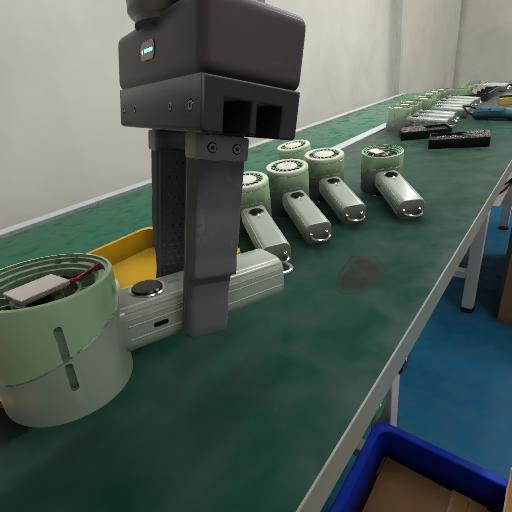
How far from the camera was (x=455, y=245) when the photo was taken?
37.5cm

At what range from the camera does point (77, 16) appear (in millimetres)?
740

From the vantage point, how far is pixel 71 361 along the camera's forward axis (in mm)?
152

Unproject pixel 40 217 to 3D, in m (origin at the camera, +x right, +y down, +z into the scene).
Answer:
(-0.429, -0.077, 0.690)

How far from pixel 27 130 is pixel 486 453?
1328 millimetres

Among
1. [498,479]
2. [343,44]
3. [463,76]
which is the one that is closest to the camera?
[498,479]

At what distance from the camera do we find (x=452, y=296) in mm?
1494

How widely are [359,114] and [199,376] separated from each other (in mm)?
1484

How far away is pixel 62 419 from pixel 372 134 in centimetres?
104.2

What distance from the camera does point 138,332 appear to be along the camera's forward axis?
0.599 feet

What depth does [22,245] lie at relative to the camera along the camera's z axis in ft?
1.880

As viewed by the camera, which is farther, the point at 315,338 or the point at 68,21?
the point at 68,21

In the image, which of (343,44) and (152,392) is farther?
(343,44)

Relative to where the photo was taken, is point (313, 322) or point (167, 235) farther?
point (313, 322)

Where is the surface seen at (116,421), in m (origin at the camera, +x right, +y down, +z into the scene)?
(-0.093, 0.110, 0.230)

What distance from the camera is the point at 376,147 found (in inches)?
22.04

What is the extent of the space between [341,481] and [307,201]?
0.791 metres

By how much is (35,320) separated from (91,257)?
0.055 metres

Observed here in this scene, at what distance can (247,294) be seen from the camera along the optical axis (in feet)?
0.717

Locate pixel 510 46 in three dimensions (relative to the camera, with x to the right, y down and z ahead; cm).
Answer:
(199.2, -164.0, 271.5)

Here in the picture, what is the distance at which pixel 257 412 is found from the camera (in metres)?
0.221

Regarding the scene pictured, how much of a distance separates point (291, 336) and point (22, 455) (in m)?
0.196

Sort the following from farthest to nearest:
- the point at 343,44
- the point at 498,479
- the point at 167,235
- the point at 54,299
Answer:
the point at 343,44 > the point at 498,479 > the point at 167,235 > the point at 54,299
